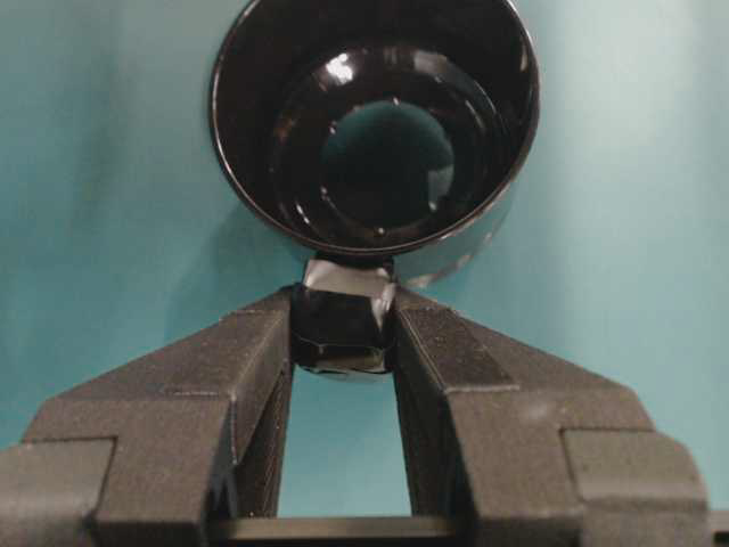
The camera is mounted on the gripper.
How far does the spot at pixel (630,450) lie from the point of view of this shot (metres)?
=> 0.078 metres.
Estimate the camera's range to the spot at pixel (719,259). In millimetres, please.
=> 212 millimetres.
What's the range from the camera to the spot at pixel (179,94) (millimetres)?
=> 234 millimetres.
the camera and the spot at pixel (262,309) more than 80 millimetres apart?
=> Yes.
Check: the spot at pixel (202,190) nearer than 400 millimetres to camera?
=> Yes.
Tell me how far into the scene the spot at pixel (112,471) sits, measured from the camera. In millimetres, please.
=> 76 millimetres.
